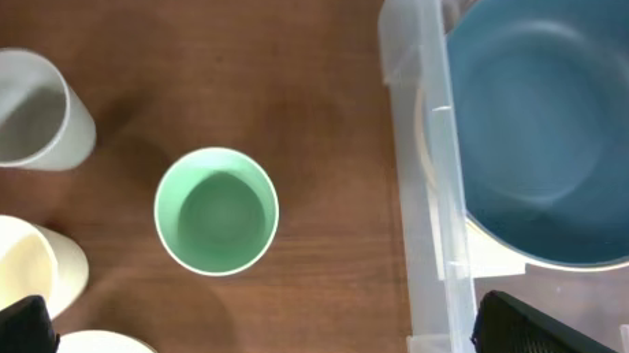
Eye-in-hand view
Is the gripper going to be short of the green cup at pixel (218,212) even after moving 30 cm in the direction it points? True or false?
false
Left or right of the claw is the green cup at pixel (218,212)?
left
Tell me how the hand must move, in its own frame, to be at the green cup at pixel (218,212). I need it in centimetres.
4.0 cm left / 11.9 cm down / 22.7 cm forward
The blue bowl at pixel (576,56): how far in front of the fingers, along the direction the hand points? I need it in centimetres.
28.6 cm
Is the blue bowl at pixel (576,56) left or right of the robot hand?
right
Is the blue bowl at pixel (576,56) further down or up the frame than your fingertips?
up
